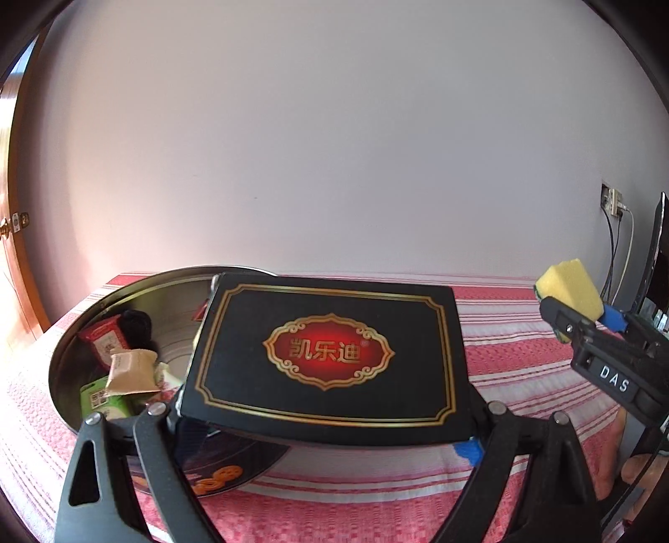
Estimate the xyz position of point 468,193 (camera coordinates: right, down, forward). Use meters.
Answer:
(0.254, -0.165, 0.390)

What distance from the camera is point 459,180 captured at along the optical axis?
1.247 feet

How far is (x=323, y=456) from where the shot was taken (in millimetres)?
153

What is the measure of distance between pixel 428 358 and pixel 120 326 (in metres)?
0.272

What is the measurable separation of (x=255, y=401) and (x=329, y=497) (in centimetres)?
12.0

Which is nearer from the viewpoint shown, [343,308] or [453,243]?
[343,308]

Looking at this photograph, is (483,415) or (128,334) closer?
(483,415)

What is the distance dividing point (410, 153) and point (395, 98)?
99 mm

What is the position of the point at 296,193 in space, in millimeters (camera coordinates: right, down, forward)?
(-51, -147, 391)

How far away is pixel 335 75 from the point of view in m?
0.303

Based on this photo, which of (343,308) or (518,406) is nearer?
(343,308)

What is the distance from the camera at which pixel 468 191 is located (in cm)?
38.8

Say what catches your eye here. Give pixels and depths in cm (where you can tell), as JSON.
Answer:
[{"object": "flat black box", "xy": [330, 351], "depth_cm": 7.6}, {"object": "wooden door", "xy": [13, 234]}, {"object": "round metal tin", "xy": [175, 292], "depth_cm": 27.4}, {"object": "sponge", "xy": [570, 288]}]

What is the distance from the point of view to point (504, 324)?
0.979 feet

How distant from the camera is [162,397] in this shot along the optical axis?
6.54 inches

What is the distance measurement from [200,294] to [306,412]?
0.259m

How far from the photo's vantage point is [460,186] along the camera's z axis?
385mm

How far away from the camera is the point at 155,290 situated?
261 millimetres
